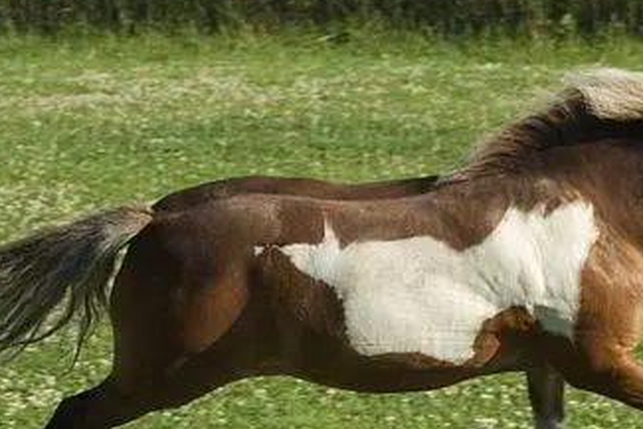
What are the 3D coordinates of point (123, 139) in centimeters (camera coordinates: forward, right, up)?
(1775, -163, 62)

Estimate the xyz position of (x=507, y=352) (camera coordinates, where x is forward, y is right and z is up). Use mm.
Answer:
(8013, 697, -519)

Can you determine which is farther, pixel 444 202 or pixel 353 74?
pixel 353 74

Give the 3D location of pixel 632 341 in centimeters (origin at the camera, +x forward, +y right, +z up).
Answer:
(797, 116, -47)

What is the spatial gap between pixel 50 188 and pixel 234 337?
8.01 metres

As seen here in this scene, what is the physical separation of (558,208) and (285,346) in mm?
1146

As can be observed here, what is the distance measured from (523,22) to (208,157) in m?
7.08

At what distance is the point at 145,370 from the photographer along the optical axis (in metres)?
7.91

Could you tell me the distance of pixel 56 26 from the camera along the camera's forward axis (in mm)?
24216

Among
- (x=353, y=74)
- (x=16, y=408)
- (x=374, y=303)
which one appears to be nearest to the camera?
(x=374, y=303)

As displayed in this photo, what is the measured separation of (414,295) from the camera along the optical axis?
309 inches

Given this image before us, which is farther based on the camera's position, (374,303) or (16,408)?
(16,408)

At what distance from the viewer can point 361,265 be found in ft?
25.8

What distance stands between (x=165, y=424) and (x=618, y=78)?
2800 millimetres

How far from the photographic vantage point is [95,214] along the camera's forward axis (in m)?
8.01

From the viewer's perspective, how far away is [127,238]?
792cm

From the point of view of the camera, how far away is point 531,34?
74.9ft

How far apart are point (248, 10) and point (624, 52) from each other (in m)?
4.33

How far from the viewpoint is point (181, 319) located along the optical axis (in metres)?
7.80

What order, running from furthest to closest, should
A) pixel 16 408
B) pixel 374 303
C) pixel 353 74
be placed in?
1. pixel 353 74
2. pixel 16 408
3. pixel 374 303

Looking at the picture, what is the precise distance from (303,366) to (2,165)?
908 centimetres

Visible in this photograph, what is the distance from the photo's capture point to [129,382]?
26.1ft
